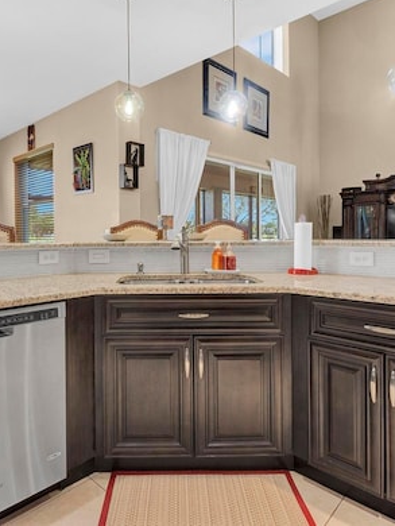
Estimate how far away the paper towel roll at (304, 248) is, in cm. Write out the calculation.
Edge pixels: (303, 221), (303, 269)
Actual size ≈ 26.4 cm
Size in pixels = 269 - 221 = 48 px
Focal length ≈ 380 px
Depth = focal length · actual size / size in pixels = 380 · 26.4 / 48 = 209.0 cm
